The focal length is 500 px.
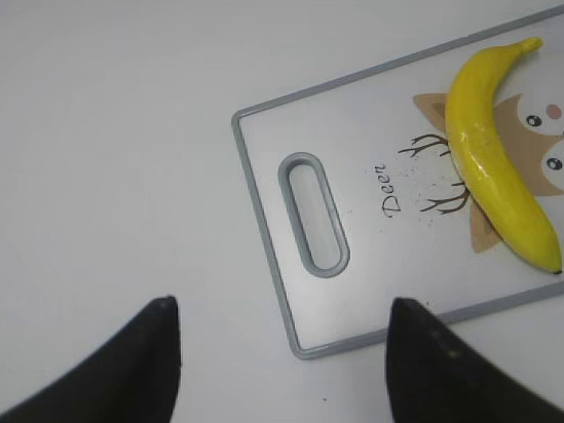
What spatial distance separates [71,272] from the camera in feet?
1.456

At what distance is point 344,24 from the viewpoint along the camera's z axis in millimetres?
460

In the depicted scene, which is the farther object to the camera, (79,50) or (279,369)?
(79,50)

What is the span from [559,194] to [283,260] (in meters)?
0.218

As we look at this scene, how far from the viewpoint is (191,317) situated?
1.372 ft

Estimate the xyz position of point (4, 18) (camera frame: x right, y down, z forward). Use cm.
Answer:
(-29.0, -20.1, 52.3)

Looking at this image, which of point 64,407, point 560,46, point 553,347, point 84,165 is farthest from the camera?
point 84,165

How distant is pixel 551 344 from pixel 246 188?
0.262 meters

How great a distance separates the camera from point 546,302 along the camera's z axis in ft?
1.252

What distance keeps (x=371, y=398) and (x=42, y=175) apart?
0.351 m

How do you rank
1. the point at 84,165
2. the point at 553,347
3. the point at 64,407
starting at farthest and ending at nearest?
the point at 84,165
the point at 553,347
the point at 64,407

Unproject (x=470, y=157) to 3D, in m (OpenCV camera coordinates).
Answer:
(0.139, -0.040, 0.377)

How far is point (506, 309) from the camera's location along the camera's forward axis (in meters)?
0.384

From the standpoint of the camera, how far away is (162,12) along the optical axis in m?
0.494

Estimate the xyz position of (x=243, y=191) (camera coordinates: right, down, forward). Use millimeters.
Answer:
(-33, -17, 437)

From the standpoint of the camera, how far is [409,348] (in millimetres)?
105

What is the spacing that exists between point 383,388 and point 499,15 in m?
0.325

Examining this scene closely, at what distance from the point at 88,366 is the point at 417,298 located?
337 millimetres

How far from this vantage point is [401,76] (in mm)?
435

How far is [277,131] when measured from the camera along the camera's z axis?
1.446 ft

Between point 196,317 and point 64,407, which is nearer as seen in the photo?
point 64,407

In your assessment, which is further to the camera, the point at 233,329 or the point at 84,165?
the point at 84,165

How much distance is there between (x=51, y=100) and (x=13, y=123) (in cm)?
4.4
